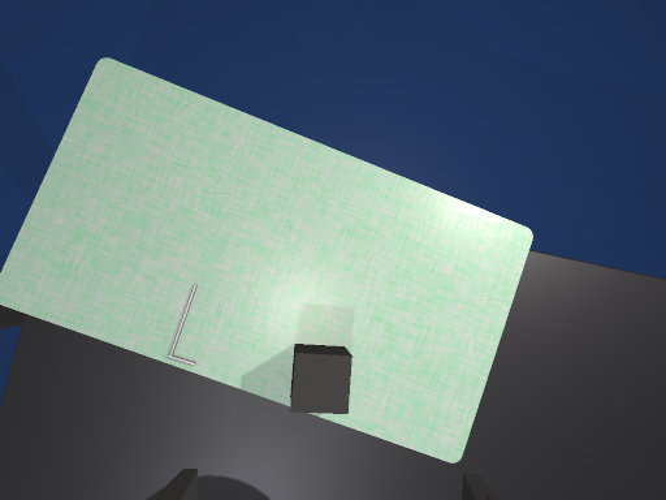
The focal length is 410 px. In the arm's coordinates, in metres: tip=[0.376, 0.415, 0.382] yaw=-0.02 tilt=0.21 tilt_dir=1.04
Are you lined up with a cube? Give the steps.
Cube: pixel (320, 379)
Going straight down, the gripper lands at: (301, 338)
Offset right in the picture ≈ 0.017 m
Offset up in the picture ≈ -0.029 m
Picture right, in the arm's axes = (cos(yaw), sin(yaw)) = (cos(-0.02), sin(-0.02)) = (1.000, -0.020)
Picture up, in the arm's axes = (-sin(yaw), cos(yaw)) = (0.020, 1.000)
Move = offset right × picture right + offset up × picture up = 0.017 × (1.000, -0.020) + (-0.029) × (0.020, 1.000) = (0.016, -0.029) m
New position = tip + move = (0.376, 0.415) + (0.016, -0.029) = (0.392, 0.386) m
Distance to move = √(0.016² + (-0.029)²) = 0.033 m
Lined up (within 0.02 m)? 0.033 ≥ 0.02, so no
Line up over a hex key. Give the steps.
Hex key: pixel (180, 330)
Going straight down, the gripper lands at: (301, 338)
Offset right in the picture ≈ -0.119 m
Offset up in the picture ≈ 0.009 m
Picture right, in the arm's axes = (cos(yaw), sin(yaw)) = (cos(-0.02), sin(-0.02)) = (1.000, -0.020)
Picture up, in the arm's axes = (-sin(yaw), cos(yaw)) = (0.020, 1.000)
Move = offset right × picture right + offset up × picture up = -0.119 × (1.000, -0.020) + 0.009 × (0.020, 1.000) = (-0.119, 0.011) m
New position = tip + move = (0.376, 0.415) + (-0.119, 0.011) = (0.257, 0.426) m
Distance to move = √((-0.119)² + 0.011²) = 0.120 m
Lined up before moving (within 0.02 m)? 0.120 ≥ 0.02, so no
